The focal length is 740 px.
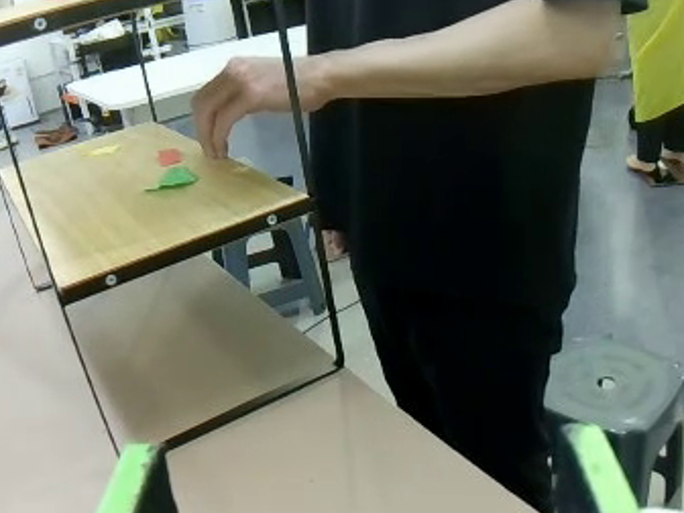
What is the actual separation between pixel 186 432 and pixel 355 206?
0.327 metres

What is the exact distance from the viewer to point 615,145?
3.219 metres

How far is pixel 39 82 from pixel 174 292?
5.362 m

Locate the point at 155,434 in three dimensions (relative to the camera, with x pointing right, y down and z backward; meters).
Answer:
(-0.153, 0.147, -0.579)

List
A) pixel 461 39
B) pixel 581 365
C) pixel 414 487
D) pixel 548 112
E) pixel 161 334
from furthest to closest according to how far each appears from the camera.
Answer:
pixel 581 365 > pixel 161 334 > pixel 548 112 > pixel 461 39 > pixel 414 487

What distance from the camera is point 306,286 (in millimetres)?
2497

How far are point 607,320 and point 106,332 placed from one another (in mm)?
1615

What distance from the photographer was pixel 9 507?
1.674 ft

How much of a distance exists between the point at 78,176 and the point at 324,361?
1.043 ft

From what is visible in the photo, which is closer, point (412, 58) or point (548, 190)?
point (412, 58)

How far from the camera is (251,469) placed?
1.736ft

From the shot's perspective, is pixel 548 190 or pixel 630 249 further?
pixel 630 249

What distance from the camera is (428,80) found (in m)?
0.586

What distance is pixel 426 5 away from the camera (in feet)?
2.078

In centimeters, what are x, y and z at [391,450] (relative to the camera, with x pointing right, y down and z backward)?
(3.7, 14.3, -52.5)

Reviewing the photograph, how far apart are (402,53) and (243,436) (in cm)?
33.5

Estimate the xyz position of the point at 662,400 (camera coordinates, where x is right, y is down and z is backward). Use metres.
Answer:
(0.535, 0.241, -1.129)

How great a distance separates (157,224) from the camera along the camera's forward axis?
0.555 metres

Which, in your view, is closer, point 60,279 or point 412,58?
point 60,279

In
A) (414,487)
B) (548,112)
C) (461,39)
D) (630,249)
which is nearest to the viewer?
(414,487)

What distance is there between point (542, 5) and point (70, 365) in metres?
0.555

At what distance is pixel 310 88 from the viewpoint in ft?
2.007

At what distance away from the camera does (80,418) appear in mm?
610
